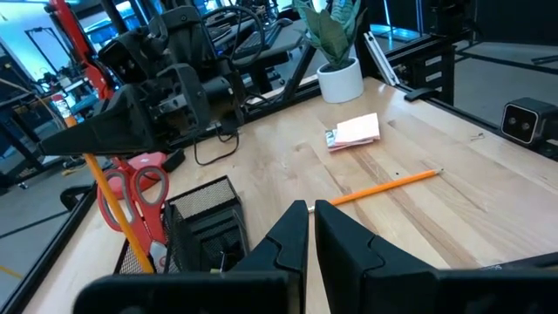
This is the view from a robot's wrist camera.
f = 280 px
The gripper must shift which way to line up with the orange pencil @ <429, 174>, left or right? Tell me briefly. The orange pencil @ <429, 174> is positioned to the gripper's right.
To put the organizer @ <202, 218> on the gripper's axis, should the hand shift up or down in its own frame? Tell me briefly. It's down in the gripper's frame.
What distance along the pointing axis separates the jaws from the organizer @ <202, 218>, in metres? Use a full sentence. In the pointing direction, the distance still to close between the jaws and the organizer @ <202, 218> is 0.292 m.
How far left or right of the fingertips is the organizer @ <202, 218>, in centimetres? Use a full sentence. Measured left/right from the fingertips, the organizer @ <202, 218> sits 13.6 cm to the left.
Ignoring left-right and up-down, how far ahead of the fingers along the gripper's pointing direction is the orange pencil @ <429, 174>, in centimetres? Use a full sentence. Only counting the approach direction, the orange pencil @ <429, 174> is forward of the fingertip plane by 24.2 cm.
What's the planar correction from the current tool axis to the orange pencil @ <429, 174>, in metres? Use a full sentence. The gripper should go 0.182 m to the right and 0.086 m down.
